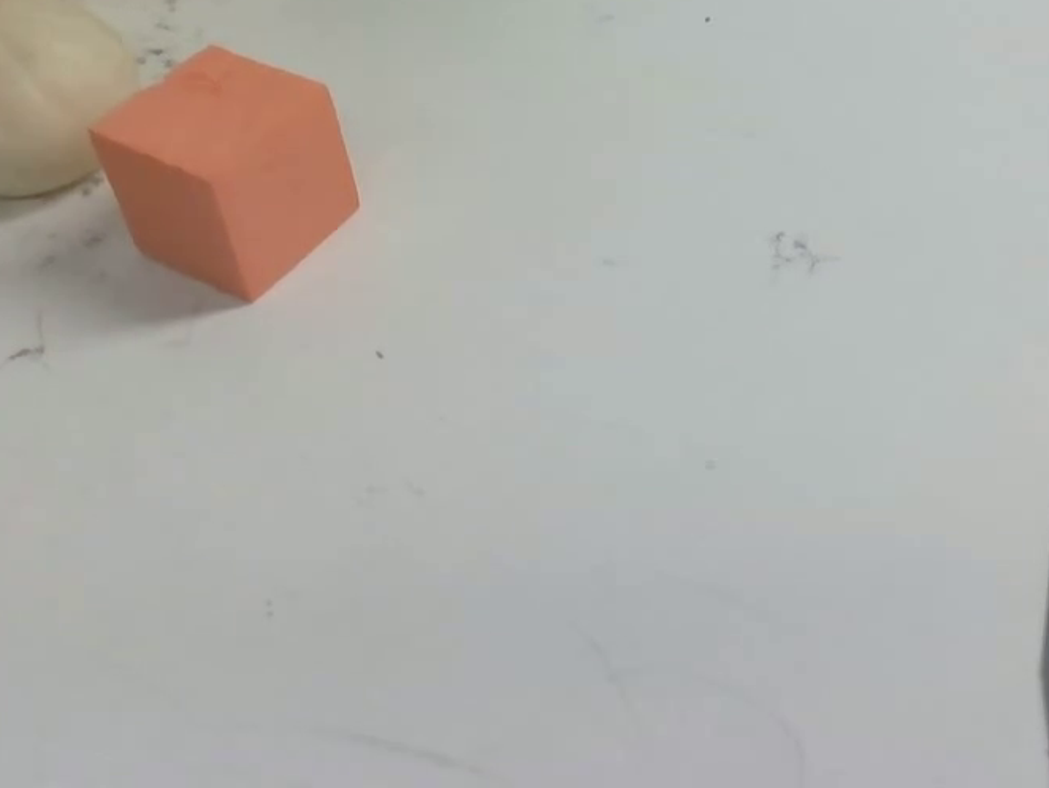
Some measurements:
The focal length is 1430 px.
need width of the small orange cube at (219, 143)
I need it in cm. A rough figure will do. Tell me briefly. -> I'd say 5 centimeters.
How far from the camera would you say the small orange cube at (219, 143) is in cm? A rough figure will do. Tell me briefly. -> Maybe 29 centimeters.
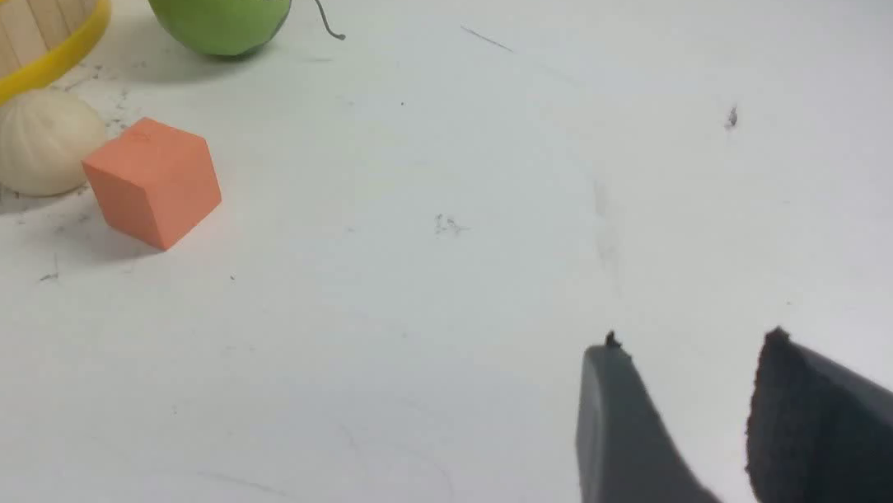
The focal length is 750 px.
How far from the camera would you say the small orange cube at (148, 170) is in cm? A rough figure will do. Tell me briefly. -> Maybe 29 centimeters.
